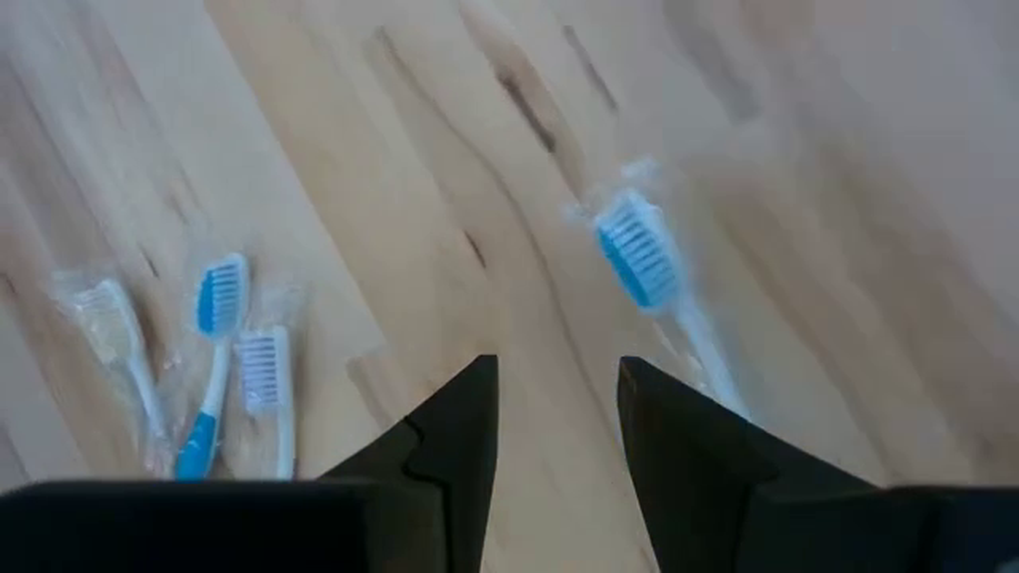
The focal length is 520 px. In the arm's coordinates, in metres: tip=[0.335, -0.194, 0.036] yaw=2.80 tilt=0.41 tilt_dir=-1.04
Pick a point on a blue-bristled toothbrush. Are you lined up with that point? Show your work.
Blue-bristled toothbrush: at (642, 252)
Where the gripper would land: (594, 336)
Error right in the picture ≈ 0.014 m
Error up in the picture ≈ 0.025 m
Picture right, in the arm's axes = (cos(yaw), sin(yaw)) = (cos(2.80), sin(2.80)) = (-0.942, 0.335)
Picture up, in the arm's axes = (-sin(yaw), cos(yaw)) = (-0.335, -0.942)
Move = error right × picture right + error up × picture up = 0.014 × (-0.942, 0.335) + 0.025 × (-0.335, -0.942) = (-0.022, -0.019) m
New position = tip + move = (0.335, -0.194) + (-0.022, -0.019) = (0.313, -0.213) m
Distance to move = √((-0.022)² + (-0.019)²) = 0.029 m
Lined up (within 0.02 m)? 0.029 ≥ 0.02, so no
